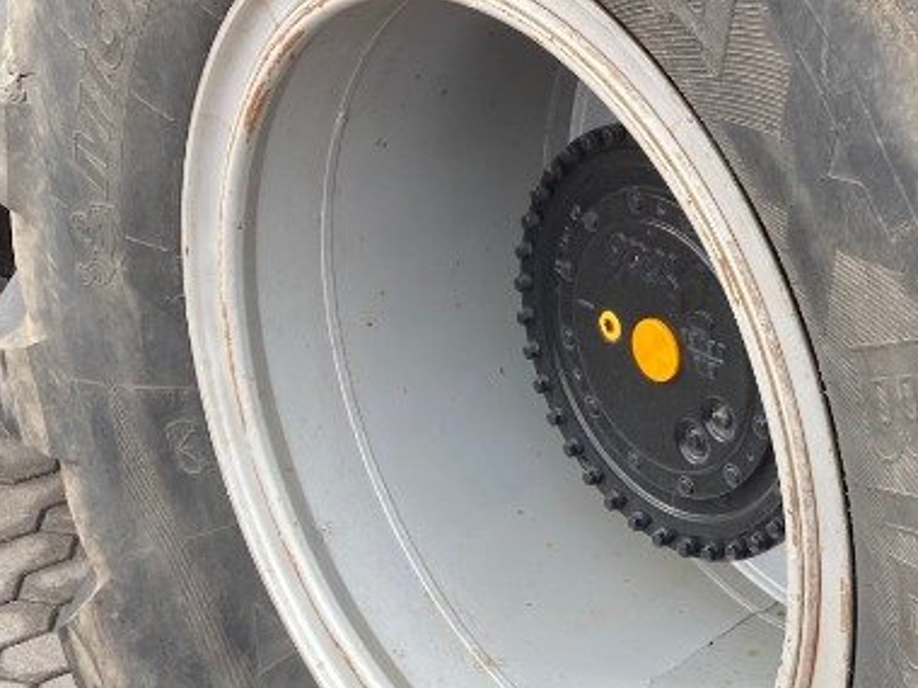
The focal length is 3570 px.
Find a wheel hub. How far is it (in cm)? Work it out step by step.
Location: (643, 353)
Edges: (566, 148), (721, 554)
Apparent size = sqrt((721 - 566)**2 + (554 - 148)**2) = 435 px
Real size ~ 37.5 cm
Distance = focal length * real size / apparent size = 3570 * 37.5 / 435 = 307.8 cm
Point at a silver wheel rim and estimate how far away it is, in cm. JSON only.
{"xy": [465, 452], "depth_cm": 314.8}
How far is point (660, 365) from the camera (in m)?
3.047
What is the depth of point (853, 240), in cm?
242.8
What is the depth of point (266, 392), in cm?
305.3
